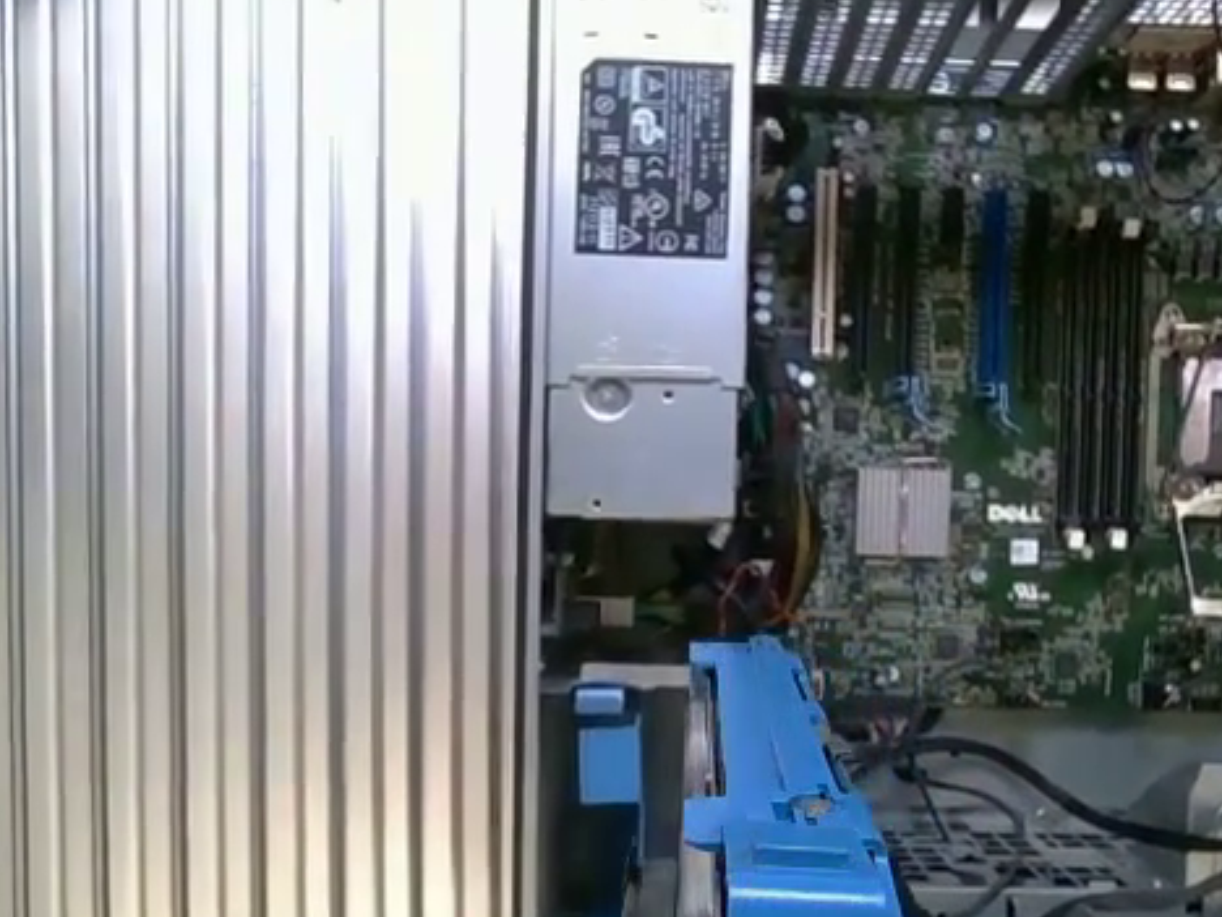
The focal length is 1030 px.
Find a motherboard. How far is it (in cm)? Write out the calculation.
Position in the image: (1087, 351)
Edges: (1080, 706), (1091, 108)
Apparent size = √((1091 - 1080)² + (706 - 108)²) = 598 px
True size ≈ 28.3 cm
Distance from the camera = focal length · true size / apparent size = 1030 · 28.3 / 598 = 48.7 cm
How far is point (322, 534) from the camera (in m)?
0.503
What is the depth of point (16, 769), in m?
0.508
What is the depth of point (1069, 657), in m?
0.489
